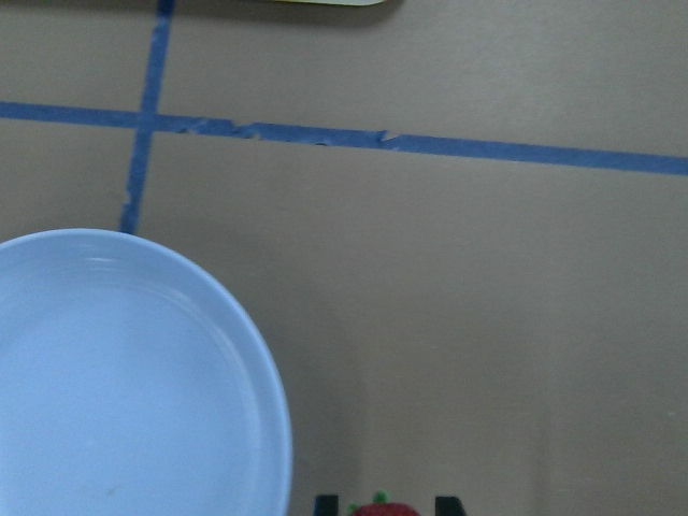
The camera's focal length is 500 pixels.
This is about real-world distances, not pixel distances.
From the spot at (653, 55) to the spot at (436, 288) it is 6.8 inches.
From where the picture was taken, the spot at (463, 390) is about 9.5 inches away.
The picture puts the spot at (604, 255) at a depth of 9.8 inches.
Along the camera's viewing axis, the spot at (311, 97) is 10.7 inches out.
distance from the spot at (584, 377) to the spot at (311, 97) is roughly 7.9 inches
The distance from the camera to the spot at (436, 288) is 9.9 inches.
